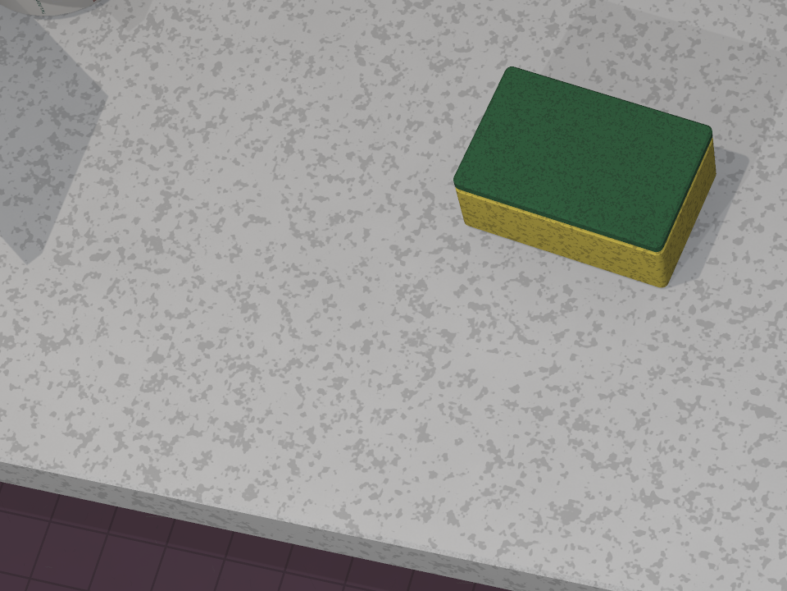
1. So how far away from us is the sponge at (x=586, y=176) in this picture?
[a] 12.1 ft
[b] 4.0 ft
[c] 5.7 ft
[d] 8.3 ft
[b]
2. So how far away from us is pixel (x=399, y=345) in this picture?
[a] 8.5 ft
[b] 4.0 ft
[b]
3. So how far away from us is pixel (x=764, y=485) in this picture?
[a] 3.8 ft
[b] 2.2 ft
[a]
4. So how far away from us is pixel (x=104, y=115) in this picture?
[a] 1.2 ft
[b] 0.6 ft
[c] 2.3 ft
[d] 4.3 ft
[d]
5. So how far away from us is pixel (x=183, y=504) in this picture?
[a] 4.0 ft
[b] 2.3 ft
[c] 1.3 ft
[a]
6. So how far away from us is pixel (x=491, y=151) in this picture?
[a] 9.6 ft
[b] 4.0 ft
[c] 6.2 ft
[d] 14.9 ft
[b]
